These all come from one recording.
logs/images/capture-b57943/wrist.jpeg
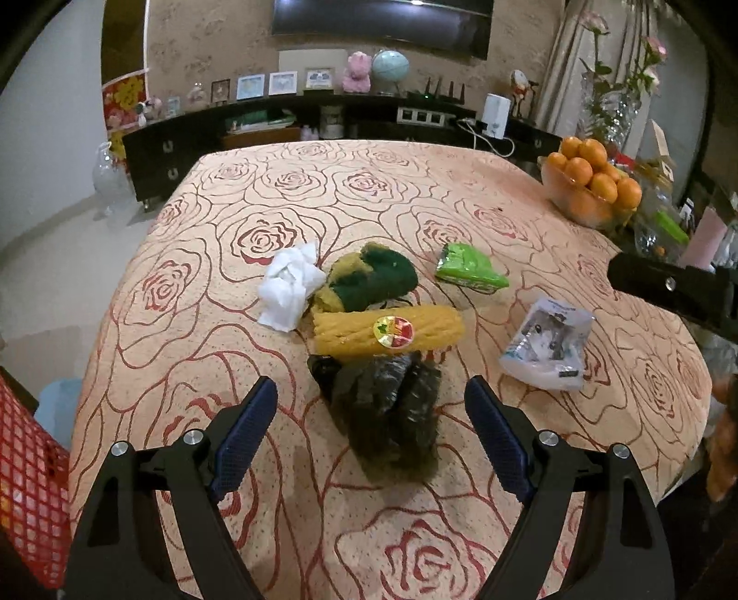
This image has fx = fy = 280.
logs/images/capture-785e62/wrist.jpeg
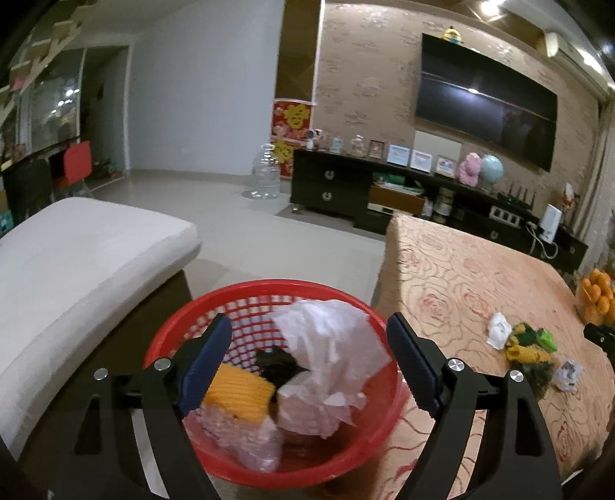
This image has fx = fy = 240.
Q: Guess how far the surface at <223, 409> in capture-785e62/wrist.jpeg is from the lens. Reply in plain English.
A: Somewhere near 17.6 centimetres.
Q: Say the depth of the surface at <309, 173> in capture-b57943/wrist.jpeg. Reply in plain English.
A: The depth is 35.4 centimetres.
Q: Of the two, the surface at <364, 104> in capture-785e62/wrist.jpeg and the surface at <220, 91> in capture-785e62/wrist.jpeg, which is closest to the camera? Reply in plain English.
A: Pretty sure it's the surface at <364, 104> in capture-785e62/wrist.jpeg.
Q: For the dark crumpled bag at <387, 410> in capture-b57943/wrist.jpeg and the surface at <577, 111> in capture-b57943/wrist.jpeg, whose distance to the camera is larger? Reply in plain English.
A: That's the surface at <577, 111> in capture-b57943/wrist.jpeg.
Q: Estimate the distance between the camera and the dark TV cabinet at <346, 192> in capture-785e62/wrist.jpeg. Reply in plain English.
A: Estimated at 142.5 centimetres.
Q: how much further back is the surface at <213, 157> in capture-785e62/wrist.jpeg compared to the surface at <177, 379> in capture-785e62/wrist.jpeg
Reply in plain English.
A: 203.9 centimetres.
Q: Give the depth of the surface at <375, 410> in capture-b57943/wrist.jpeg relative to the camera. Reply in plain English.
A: About 10.1 centimetres.
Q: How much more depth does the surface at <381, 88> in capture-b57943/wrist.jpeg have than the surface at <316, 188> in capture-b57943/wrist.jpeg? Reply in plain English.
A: The surface at <381, 88> in capture-b57943/wrist.jpeg is farther by 77.5 centimetres.
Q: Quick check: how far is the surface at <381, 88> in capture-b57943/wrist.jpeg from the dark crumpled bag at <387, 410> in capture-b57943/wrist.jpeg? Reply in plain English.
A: I'd say 149.1 centimetres.
